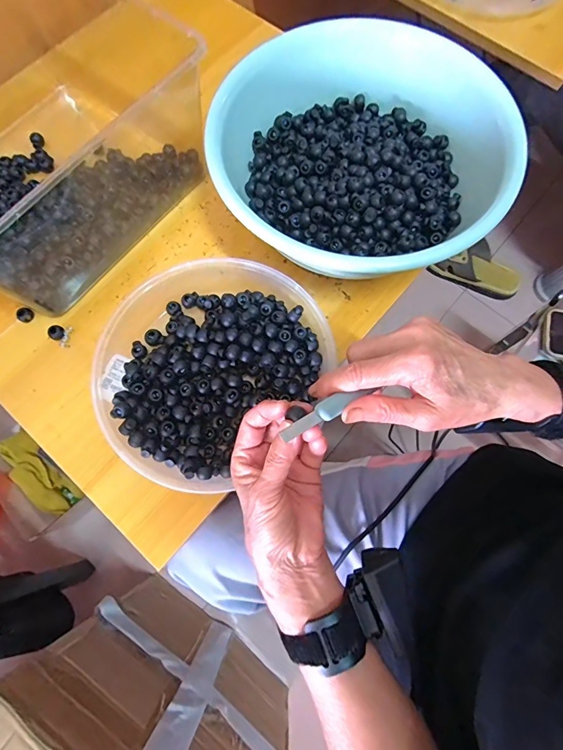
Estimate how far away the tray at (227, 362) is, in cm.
39.1
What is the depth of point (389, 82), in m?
0.376
